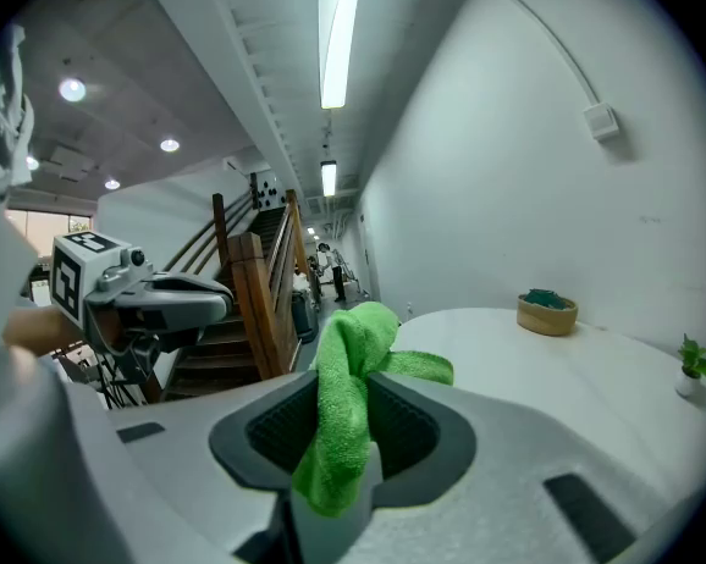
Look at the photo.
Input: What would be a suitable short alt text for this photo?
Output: Robot gripper view beside a white table
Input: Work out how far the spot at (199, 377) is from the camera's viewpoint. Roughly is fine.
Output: Approx. 1.37 m.
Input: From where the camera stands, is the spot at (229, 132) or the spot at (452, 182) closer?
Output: The spot at (452, 182).
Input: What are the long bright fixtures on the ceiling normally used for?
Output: Lighting the room
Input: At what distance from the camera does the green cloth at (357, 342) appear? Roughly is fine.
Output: Approx. 0.11 m.
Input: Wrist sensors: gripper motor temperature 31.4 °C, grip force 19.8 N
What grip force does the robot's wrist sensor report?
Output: The reported grip force is 19.8 N.
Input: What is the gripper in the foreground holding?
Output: A bright green cloth
